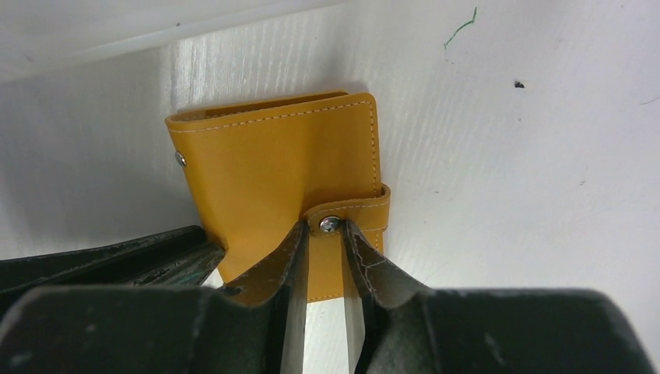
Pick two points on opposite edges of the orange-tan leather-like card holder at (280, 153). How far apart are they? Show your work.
True span ≈ 8.2 cm
Edges: (200, 214), (384, 185)
Apparent span = sqrt((384 - 200)^2 + (214 - 185)^2) = 186 px
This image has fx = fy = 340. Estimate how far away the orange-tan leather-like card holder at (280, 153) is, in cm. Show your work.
Depth = focal length * true span / apparent span = 340 * 8.2 / 186 = 15.0 cm
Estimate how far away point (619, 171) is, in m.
0.168
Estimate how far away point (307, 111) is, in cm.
13.1
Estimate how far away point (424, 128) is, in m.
0.147
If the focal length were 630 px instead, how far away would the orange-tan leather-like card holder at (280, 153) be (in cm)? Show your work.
Depth = focal length * true span / apparent span = 630 * 8.2 / 186 = 27.8 cm
